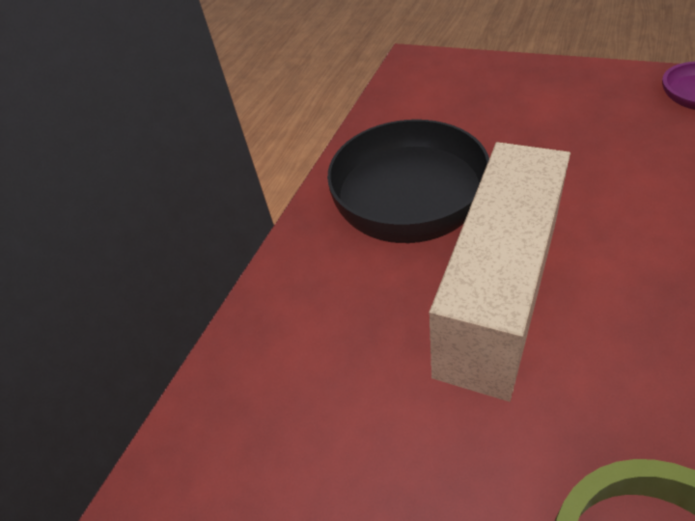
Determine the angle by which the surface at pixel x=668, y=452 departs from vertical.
90°
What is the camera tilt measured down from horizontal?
48°
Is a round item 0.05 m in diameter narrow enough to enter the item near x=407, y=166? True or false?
true
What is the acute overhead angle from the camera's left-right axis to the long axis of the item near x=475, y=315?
67°
